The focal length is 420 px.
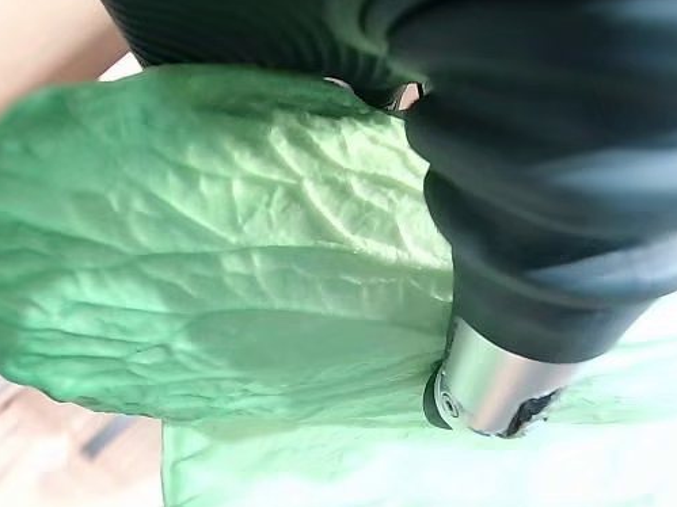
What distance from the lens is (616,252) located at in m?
0.06

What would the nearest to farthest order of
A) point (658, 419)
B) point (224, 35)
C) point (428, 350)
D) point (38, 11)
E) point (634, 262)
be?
1. point (634, 262)
2. point (224, 35)
3. point (428, 350)
4. point (658, 419)
5. point (38, 11)

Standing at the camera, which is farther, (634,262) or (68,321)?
(68,321)

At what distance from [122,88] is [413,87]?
0.06 metres

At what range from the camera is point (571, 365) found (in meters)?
0.07

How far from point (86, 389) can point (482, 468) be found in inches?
4.66

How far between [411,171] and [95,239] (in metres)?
0.07

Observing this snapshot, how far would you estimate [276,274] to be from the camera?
93mm

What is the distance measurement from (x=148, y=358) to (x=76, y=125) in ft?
0.17

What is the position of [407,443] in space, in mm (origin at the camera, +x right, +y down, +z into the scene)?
(22, 61, 132)

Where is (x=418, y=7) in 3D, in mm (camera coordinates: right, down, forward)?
(9, -28, 53)

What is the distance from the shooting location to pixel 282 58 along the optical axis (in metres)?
0.08

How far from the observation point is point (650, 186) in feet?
0.15

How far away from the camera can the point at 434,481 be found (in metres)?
0.13

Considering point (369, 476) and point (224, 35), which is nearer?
point (224, 35)

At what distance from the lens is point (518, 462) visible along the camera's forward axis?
0.13m

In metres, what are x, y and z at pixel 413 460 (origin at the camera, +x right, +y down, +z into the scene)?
(0.024, 0.066, 0.131)

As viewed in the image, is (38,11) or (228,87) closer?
(228,87)

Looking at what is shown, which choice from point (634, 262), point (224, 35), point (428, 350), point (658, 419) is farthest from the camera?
point (658, 419)

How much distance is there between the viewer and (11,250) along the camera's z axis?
0.307ft

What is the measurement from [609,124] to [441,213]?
0.077 feet

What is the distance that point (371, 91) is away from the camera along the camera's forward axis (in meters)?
0.10

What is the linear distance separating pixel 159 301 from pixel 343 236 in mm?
45
